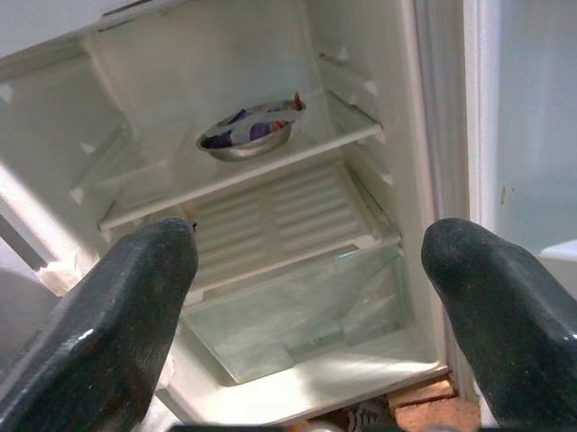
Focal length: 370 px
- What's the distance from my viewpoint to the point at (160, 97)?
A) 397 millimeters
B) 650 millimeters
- B
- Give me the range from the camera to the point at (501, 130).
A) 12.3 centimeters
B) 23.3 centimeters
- B
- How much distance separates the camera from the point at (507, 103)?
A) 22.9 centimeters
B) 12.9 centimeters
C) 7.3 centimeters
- A
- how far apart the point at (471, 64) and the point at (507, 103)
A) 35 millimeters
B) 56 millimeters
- A
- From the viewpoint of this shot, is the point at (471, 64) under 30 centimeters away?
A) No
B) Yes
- B
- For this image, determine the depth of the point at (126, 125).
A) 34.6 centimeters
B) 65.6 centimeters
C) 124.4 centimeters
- B
